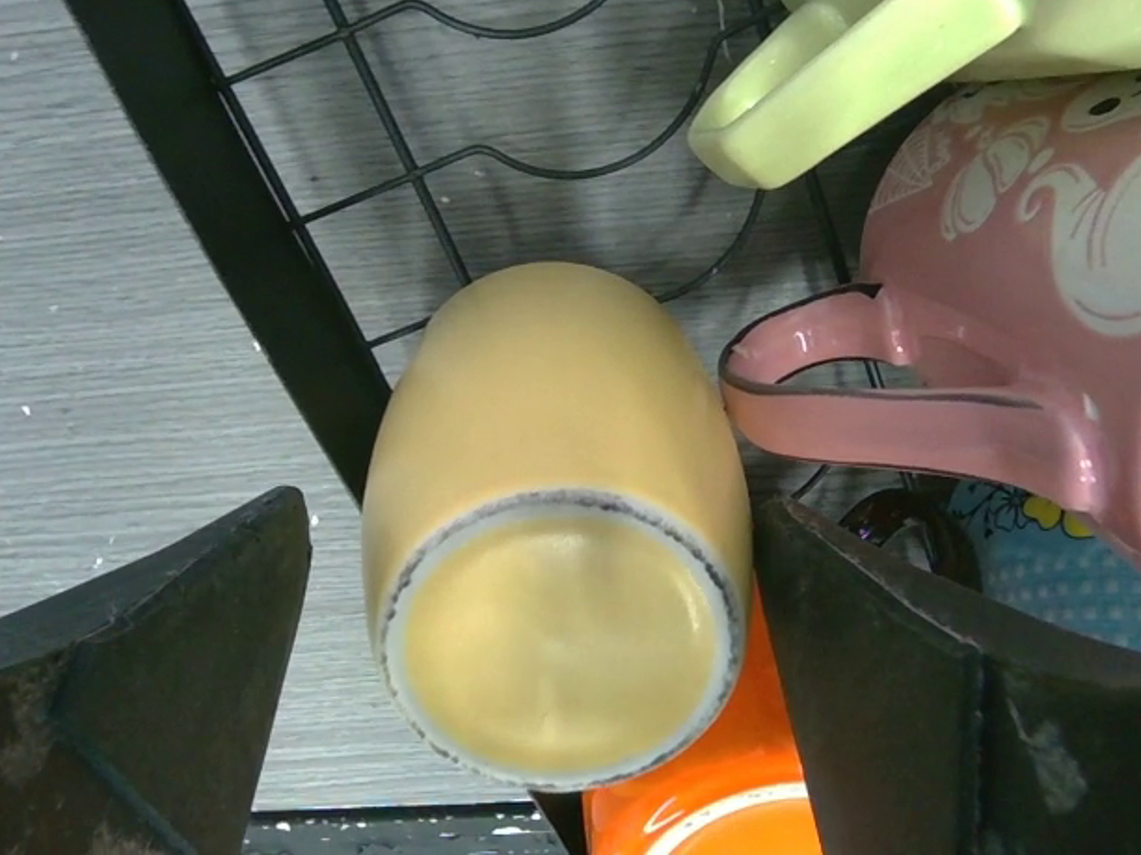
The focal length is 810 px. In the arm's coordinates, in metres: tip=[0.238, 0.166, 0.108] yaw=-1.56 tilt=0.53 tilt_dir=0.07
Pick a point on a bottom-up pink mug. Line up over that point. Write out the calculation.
Bottom-up pink mug: pixel (1104, 235)
Going straight down, the gripper lands at: (528, 515)
Gap right in the picture ≈ 0.083 m
Gap up in the picture ≈ 0.053 m
Picture right, in the arm's axes = (cos(yaw), sin(yaw)) = (cos(-1.56), sin(-1.56)) = (0.011, -1.000)
Picture up, in the arm's axes = (-sin(yaw), cos(yaw)) = (1.000, 0.011)
Move = gap right × picture right + gap up × picture up = 0.083 × (0.011, -1.000) + 0.053 × (1.000, 0.011) = (0.054, -0.082) m
New position = tip + move = (0.238, 0.166) + (0.054, -0.082) = (0.292, 0.084) m
Distance to move = √(0.054² + (-0.082)²) = 0.098 m
Lined up to begin with (within 0.02 m)? 0.098 ≥ 0.02, so no
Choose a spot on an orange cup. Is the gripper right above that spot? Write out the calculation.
Orange cup: pixel (715, 803)
Going straight down, the gripper lands at: (528, 515)
Gap right in the picture ≈ 0.036 m
Gap up in the picture ≈ -0.058 m
Picture right, in the arm's axes = (cos(yaw), sin(yaw)) = (cos(-1.56), sin(-1.56)) = (0.011, -1.000)
Picture up, in the arm's axes = (-sin(yaw), cos(yaw)) = (1.000, 0.011)
Move = gap right × picture right + gap up × picture up = 0.036 × (0.011, -1.000) + (-0.058) × (1.000, 0.011) = (-0.058, -0.037) m
New position = tip + move = (0.238, 0.166) + (-0.058, -0.037) = (0.180, 0.129) m
Distance to move = √((-0.058)² + (-0.037)²) = 0.069 m
Lined up (within 0.02 m)? 0.069 ≥ 0.02, so no
